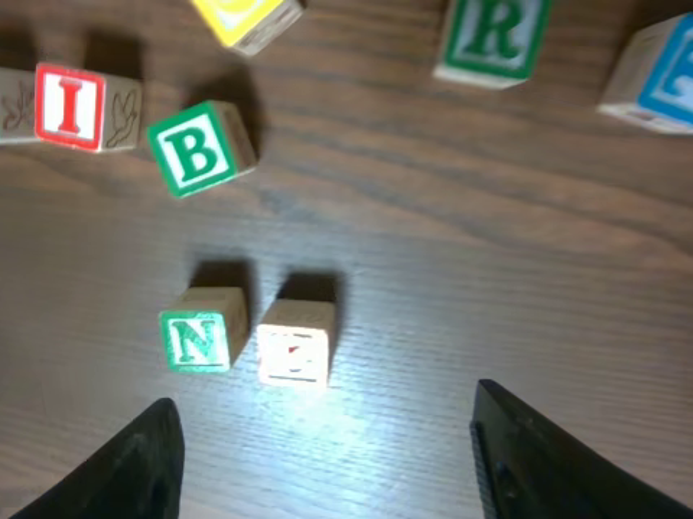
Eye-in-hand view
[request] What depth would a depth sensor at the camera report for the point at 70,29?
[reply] 19.8 cm
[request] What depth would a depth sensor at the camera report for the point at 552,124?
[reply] 19.4 cm
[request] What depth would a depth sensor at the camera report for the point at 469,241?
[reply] 21.0 cm
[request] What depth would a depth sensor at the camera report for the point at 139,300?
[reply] 23.2 cm
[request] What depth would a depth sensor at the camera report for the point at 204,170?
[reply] 18.0 cm
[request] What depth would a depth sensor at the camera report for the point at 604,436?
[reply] 23.1 cm
